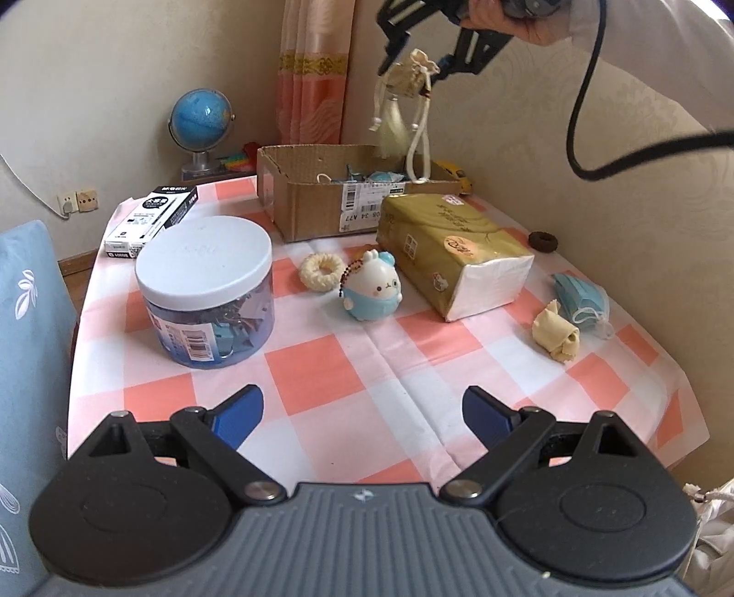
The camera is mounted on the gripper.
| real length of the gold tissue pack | 16 cm. |
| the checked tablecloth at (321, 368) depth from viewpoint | 24 cm. |
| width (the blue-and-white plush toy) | 5 cm. |
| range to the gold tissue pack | 26 cm. |
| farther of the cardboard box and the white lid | The cardboard box. |
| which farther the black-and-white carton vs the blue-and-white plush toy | The black-and-white carton. |
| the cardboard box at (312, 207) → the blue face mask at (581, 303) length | 28 cm. |
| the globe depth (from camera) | 85 cm. |
